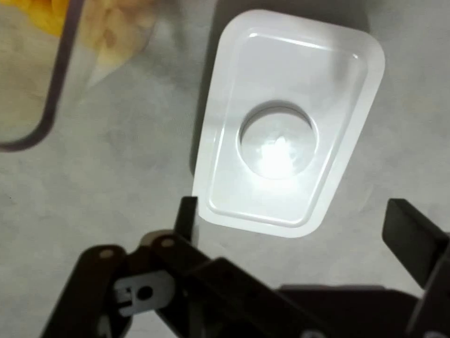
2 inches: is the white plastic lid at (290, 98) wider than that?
Yes
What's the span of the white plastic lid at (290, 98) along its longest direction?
Around 6.1 inches
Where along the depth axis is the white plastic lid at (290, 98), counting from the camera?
Around 8.8 inches
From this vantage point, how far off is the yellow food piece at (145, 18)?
Around 8.6 inches
